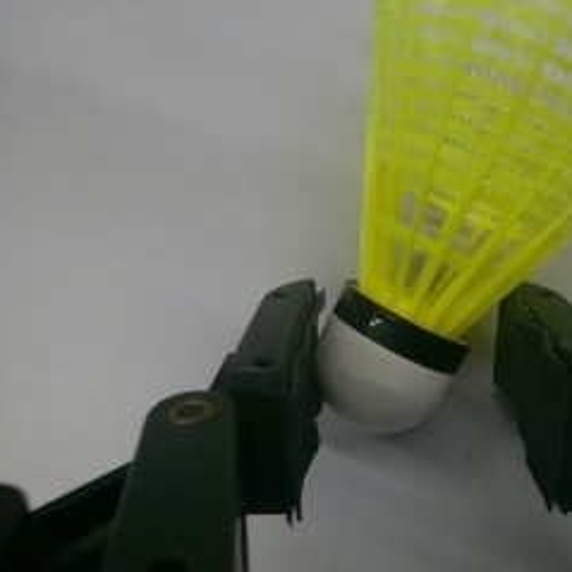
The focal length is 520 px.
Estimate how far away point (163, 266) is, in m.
0.124
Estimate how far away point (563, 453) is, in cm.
6.9
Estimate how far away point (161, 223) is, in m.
0.127
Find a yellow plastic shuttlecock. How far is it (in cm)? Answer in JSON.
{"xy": [537, 94], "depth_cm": 6.7}
